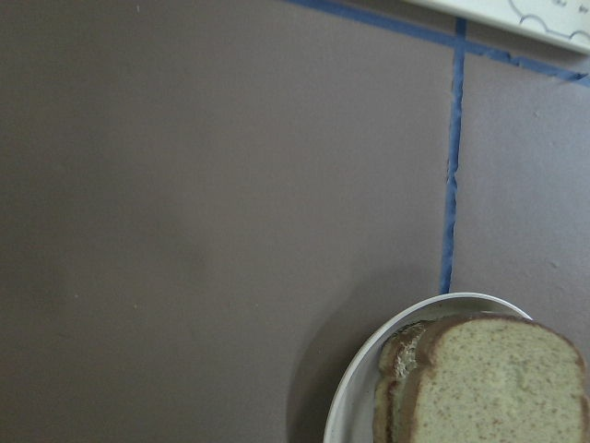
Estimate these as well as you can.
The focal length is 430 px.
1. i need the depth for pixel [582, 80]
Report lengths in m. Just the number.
0.369
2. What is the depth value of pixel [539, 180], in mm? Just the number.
349
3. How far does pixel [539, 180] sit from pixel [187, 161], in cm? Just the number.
27.9
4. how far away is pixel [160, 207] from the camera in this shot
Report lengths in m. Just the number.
0.253
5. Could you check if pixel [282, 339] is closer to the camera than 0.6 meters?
yes
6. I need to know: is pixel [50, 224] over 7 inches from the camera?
yes
